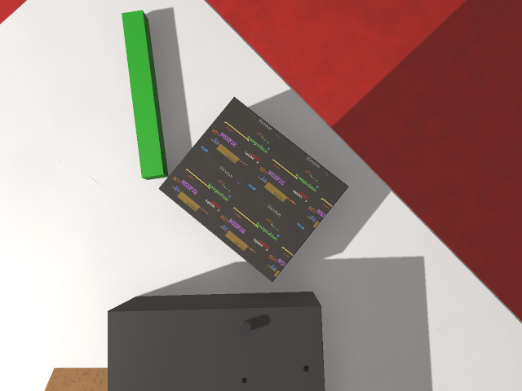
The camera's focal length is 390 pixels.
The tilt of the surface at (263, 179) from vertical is 90 degrees.
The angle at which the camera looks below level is 85 degrees.
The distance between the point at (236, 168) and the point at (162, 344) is 0.16m.
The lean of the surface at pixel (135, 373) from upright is 90 degrees.
